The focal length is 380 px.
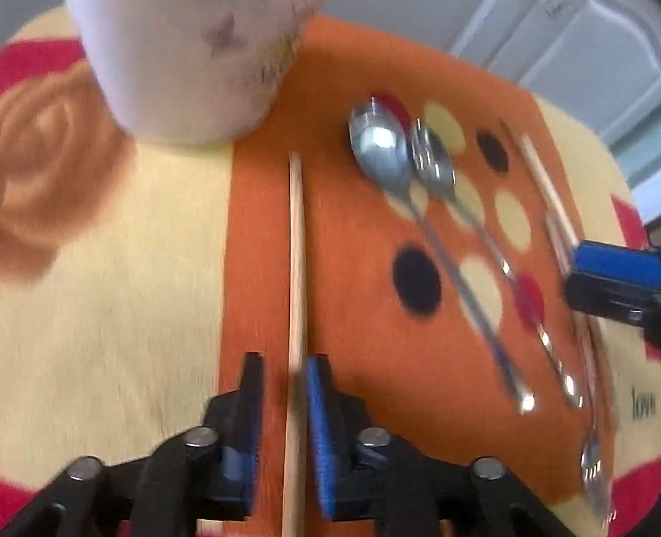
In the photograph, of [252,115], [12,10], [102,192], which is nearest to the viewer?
[102,192]

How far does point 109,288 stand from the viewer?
0.411 feet

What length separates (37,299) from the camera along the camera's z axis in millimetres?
113

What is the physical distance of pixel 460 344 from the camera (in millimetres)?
166

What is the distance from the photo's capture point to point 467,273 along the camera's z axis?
7.17 inches

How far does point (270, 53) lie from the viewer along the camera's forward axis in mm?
122

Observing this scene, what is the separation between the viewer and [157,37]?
0.091 meters

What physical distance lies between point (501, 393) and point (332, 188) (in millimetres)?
129

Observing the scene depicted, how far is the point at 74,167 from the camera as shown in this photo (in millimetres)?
137

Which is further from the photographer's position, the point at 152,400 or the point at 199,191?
the point at 199,191

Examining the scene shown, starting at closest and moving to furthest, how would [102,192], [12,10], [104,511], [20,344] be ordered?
1. [104,511]
2. [20,344]
3. [102,192]
4. [12,10]

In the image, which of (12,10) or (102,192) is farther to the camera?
(12,10)

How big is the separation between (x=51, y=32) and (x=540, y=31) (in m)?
0.656

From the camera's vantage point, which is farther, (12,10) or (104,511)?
(12,10)

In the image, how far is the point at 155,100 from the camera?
12.1cm

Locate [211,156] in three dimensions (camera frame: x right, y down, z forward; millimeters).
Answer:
(-53, -51, 160)

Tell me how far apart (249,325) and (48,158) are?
0.124 meters

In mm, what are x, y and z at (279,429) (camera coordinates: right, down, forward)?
(-18, 59, 127)

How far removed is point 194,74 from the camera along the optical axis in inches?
4.41

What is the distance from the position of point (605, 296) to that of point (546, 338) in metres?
0.062

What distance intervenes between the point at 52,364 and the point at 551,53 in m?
0.757

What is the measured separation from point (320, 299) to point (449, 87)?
0.194m

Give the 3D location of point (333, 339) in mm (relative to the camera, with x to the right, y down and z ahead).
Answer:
(1, 28, 147)
